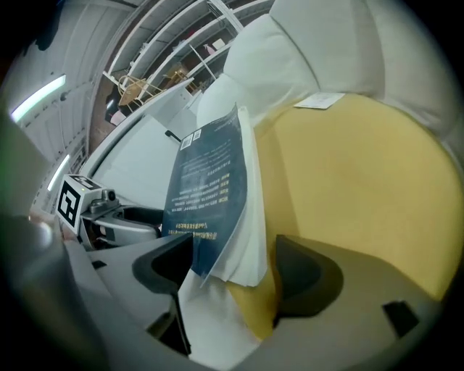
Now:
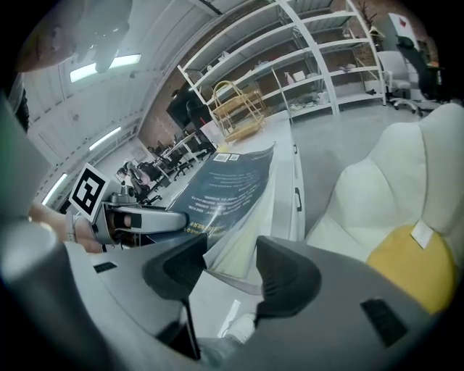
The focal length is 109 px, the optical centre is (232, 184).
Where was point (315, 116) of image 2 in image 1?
hidden
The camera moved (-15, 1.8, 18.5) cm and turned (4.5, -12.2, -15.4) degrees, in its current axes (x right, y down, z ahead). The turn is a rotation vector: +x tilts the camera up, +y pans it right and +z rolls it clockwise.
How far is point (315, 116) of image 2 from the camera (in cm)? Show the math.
Match in image 1: hidden, so can't triangulate
Depth by eye: about 148.4 cm
